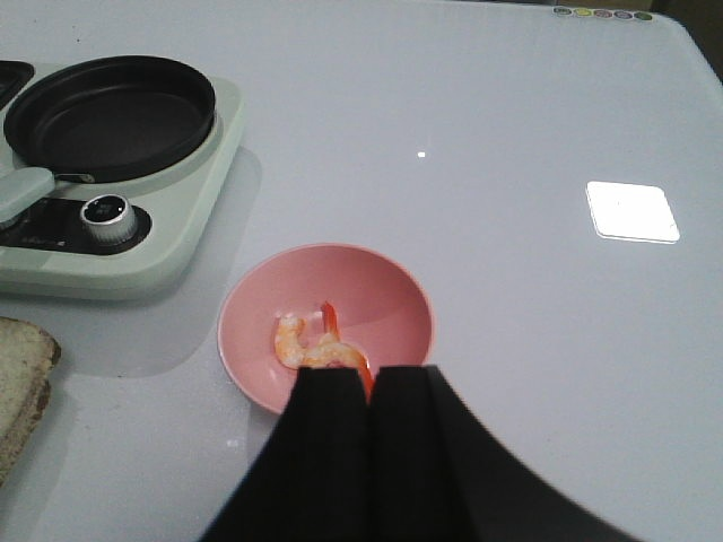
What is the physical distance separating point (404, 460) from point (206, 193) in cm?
38.4

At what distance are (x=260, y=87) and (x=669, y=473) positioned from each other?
545 millimetres

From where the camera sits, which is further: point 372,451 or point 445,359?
point 445,359

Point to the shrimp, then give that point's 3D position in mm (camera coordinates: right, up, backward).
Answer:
[313, 351], at (-31, -64, -382)

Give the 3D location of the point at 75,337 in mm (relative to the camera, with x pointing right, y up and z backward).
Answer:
(-205, -57, -407)

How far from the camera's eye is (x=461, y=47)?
733mm

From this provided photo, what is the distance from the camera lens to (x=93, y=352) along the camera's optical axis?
1.307ft

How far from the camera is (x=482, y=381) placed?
390 millimetres

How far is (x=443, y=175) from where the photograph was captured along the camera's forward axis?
0.550 metres

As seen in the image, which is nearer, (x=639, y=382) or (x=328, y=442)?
(x=328, y=442)

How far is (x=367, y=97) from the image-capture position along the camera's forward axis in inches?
25.43

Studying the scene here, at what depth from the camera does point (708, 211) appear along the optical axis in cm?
52.4

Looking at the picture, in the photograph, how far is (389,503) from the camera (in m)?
0.073

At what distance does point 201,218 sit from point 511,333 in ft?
0.821

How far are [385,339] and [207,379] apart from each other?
0.416ft

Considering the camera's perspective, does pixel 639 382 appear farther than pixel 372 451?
Yes

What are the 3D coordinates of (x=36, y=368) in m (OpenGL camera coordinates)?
(-0.198, -0.068, -0.345)

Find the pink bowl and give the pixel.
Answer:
[384,299]

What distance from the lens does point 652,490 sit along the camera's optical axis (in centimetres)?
34.3
